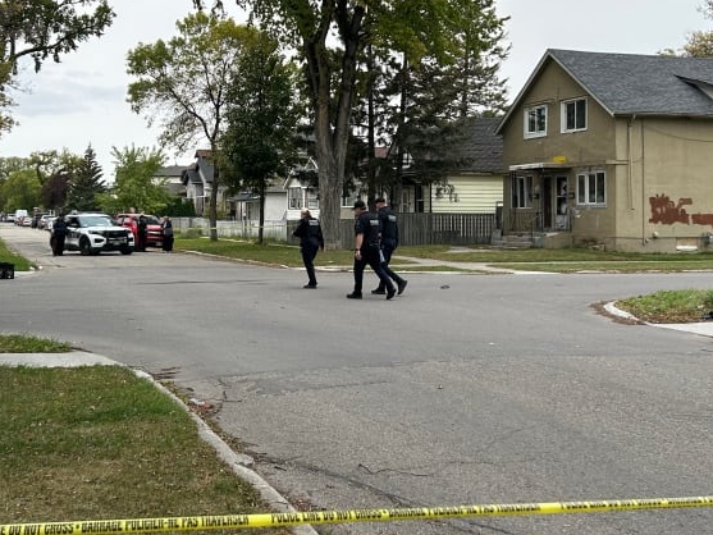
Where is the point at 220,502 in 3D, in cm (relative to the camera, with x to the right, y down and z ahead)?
(-76, 132, 514)

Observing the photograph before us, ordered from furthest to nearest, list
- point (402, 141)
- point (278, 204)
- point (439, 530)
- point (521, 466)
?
point (278, 204) > point (402, 141) > point (521, 466) > point (439, 530)

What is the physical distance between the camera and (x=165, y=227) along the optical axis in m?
42.5

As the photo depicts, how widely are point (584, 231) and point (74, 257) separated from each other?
1985 centimetres

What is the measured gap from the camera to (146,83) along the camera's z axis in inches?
2031

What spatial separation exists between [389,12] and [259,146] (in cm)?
1092

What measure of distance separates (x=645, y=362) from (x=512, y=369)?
5.35ft

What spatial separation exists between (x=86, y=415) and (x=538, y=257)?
2590 cm

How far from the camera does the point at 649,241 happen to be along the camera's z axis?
1361 inches

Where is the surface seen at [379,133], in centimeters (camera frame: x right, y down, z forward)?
(105, -612, 4197)

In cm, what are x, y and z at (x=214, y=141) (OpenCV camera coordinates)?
(-801, -711, 5145)

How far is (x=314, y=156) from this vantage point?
43.7 m

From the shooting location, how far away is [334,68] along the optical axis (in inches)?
1465

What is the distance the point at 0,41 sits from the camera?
39.7 m

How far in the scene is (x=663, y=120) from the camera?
114ft

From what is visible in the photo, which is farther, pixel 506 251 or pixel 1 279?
pixel 506 251

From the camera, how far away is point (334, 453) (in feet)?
21.5

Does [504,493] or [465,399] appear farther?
[465,399]

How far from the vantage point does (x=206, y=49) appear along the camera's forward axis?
5004 cm

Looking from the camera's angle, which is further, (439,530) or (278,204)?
(278,204)

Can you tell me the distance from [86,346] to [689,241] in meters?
28.7

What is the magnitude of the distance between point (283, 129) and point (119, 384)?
33.6 m

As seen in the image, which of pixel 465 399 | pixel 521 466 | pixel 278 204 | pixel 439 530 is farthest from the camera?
pixel 278 204
